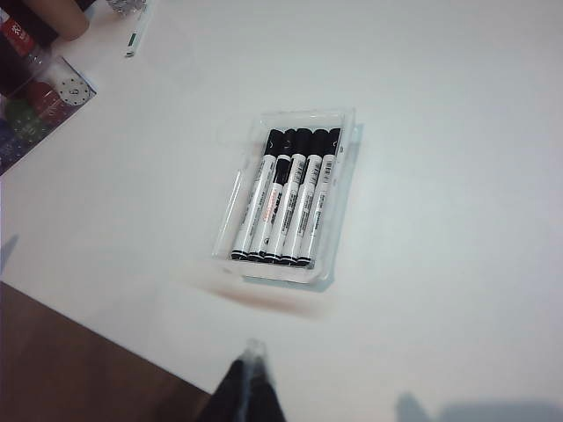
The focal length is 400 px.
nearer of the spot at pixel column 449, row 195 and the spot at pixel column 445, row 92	spot at pixel column 449, row 195
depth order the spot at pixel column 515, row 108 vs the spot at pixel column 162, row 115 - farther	spot at pixel column 162, row 115
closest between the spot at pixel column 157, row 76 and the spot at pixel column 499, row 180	spot at pixel column 499, row 180
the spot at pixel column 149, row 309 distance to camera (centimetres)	37.1
